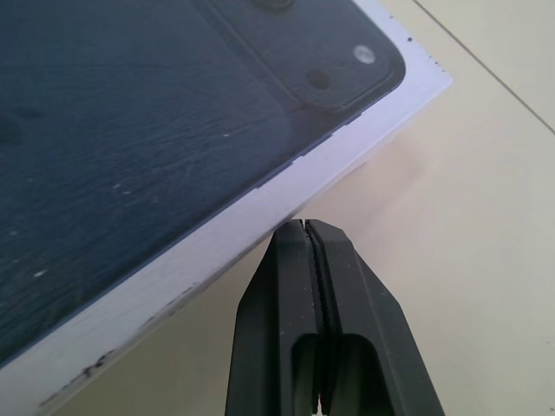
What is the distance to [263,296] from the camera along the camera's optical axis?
6.7 centimetres

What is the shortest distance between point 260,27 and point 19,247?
8.6cm

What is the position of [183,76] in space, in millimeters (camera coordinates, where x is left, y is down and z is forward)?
(24, -35, 90)

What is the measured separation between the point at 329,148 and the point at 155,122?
0.146 feet

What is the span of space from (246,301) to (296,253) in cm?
1.5

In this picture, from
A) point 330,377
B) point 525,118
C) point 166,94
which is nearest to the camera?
point 330,377

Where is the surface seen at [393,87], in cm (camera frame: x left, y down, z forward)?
(-3.7, -3.7, 10.5)

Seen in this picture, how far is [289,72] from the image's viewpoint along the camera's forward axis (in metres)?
0.098

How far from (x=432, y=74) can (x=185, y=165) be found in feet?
0.292

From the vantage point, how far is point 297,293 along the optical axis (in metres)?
0.065

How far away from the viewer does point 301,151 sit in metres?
0.089

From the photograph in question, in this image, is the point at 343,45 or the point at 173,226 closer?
the point at 173,226

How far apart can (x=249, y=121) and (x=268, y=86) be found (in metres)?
0.013

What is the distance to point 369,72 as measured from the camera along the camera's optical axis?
0.105 m

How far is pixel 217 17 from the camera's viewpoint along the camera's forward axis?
0.334 ft

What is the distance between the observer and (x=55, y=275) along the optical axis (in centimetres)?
6.7

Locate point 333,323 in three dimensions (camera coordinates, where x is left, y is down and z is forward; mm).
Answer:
(-11, 21, 61)

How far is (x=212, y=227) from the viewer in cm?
7.6

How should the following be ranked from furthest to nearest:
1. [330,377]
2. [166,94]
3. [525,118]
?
1. [525,118]
2. [166,94]
3. [330,377]

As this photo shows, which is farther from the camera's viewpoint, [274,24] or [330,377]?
[274,24]

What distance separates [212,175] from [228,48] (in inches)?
1.58

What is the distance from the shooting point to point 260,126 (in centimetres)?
9.1
